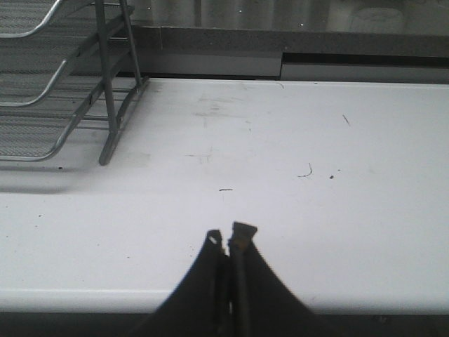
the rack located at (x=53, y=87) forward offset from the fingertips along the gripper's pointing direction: 9.5 in.
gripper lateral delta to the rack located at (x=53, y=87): 6.6 in to the left.
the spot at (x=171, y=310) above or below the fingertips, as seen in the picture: Below.
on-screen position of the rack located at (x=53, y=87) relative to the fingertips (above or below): Above.
